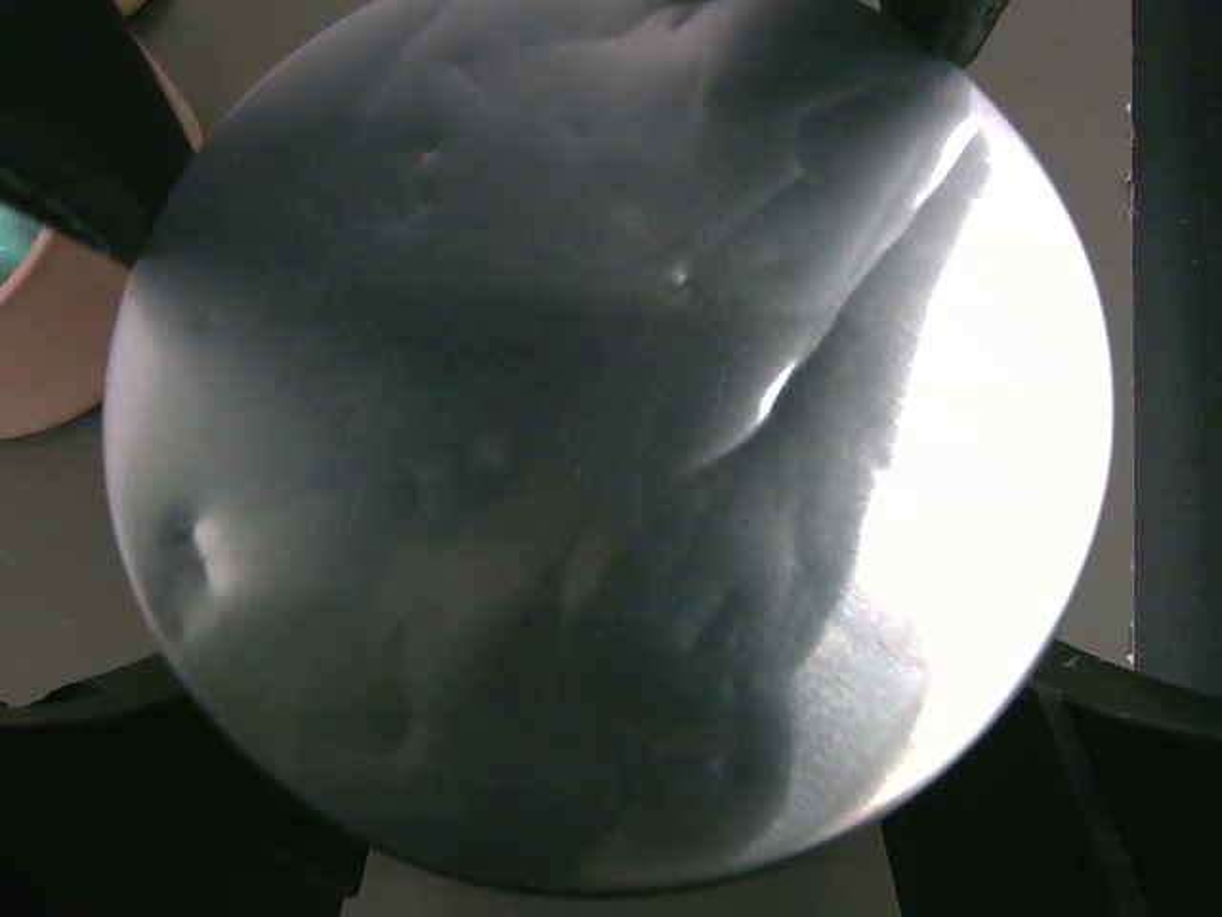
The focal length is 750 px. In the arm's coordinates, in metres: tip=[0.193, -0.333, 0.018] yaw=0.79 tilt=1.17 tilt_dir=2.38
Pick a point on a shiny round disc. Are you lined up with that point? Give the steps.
Shiny round disc: pixel (608, 409)
Where the gripper would land, going straight down: (625, 555)
Gap right in the picture ≈ 0.006 m (measured parallel to the ground, though from here the point appears left of the landing spot)
Gap up in the picture ≈ -0.004 m
Picture right, in the arm's axes = (cos(yaw), sin(yaw)) = (cos(0.79), sin(0.79)) = (0.704, 0.710)
Picture up, in the arm's axes = (-sin(yaw), cos(yaw)) = (-0.710, 0.704)
Move = gap right × picture right + gap up × picture up = 0.006 × (0.704, 0.710) + (-0.004) × (-0.710, 0.704) = (0.007, 0.001) m
Goal = tip + move = (0.193, -0.333) + (0.007, 0.001) = (0.200, -0.332) m
Distance to move = √(0.007² + 0.001²) = 0.007 m
Lined up (within 0.02 m)? 0.007 < 0.02, so yes
